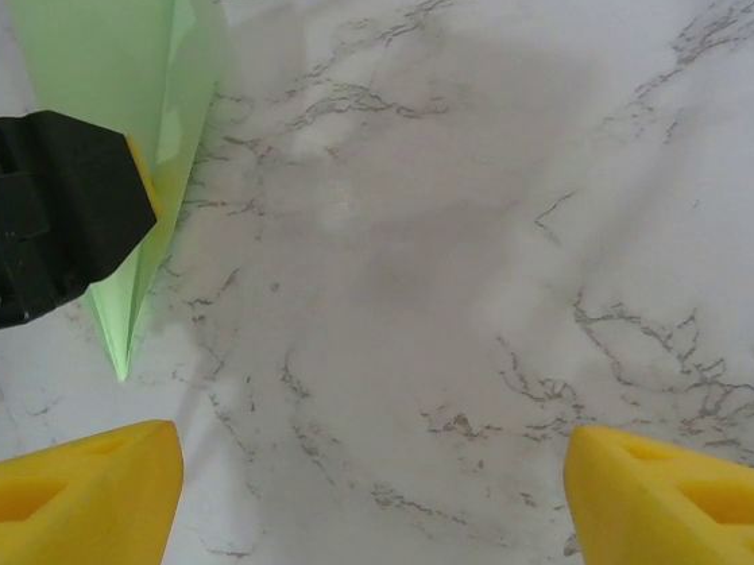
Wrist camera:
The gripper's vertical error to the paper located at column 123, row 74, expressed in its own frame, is 4.1 cm up.
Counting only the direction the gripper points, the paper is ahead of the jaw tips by 20.2 cm.
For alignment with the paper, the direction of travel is left.
